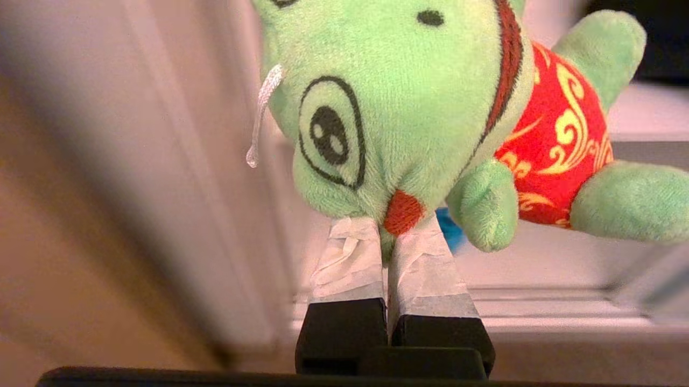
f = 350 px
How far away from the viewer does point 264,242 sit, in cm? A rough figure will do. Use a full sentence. The z-distance from the camera to point 264,242 is 55 cm.
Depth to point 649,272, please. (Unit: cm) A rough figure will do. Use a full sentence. The depth of point 649,272 is 70 cm.
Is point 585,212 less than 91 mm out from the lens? no
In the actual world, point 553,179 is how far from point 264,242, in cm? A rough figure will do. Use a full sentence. The actual distance between point 553,179 and point 264,242 is close to 48 cm.
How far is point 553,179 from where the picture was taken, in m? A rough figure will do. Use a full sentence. Point 553,179 lies at roughly 0.13 m from the camera.
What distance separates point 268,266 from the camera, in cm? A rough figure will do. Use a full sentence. In camera coordinates, point 268,266 has a depth of 57 cm.
